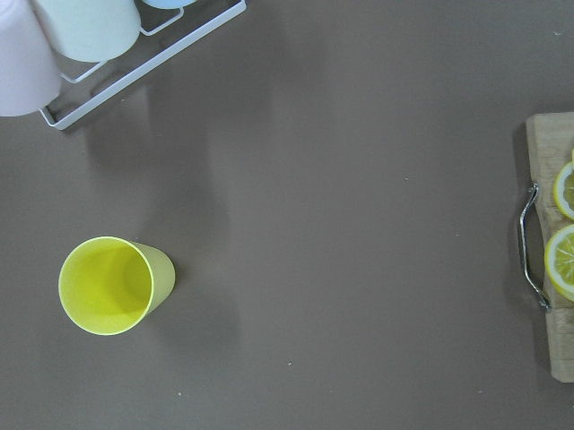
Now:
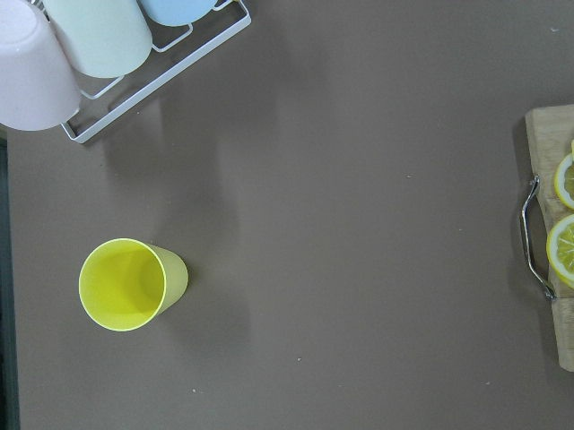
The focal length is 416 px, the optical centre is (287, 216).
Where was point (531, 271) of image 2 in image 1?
[527, 280]
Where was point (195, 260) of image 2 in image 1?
[182, 259]
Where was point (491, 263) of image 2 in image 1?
[486, 270]
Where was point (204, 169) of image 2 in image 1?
[194, 163]
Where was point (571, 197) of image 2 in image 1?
[570, 206]
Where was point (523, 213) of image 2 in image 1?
[521, 221]
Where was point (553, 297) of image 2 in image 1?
[548, 307]
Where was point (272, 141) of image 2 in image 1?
[266, 136]
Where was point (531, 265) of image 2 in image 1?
[527, 274]
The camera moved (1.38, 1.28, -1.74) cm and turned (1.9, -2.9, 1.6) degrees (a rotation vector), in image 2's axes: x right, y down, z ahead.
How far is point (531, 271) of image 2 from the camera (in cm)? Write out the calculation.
Same point in image 1: (527, 280)
Lens distortion: small
Without the rotation = (527, 280) rotated by (-1.9, 2.9, -1.6) degrees = (559, 289)
Parallax in x = 559 - 531 = 28 px
Pixels from centre = 559 - 287 = 272 px
Depth = (focal length * move right - pixels from centre * move ahead) / parallax = (416 * 1.38 - 272 * (-1.74)) / 28 = (574.08 - (-473.28)) / 28 = 1047.36 / 28 = 37.4 cm
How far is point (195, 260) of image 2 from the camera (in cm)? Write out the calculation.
Same point in image 1: (182, 259)
Lens distortion: small
Without the rotation = (182, 259) rotated by (-1.9, 2.9, -1.6) degrees = (205, 275)
Parallax in y = 275 - 260 = 15 px
Pixels from centre = 275 - 216 = 59 px
Depth = (focal length * move down - pixels from centre * move ahead) / parallax = (416 * 1.28 - 59 * (-1.74)) / 15 = (532.48 - (-102.66)) / 15 = 635.14 / 15 = 42.3 cm
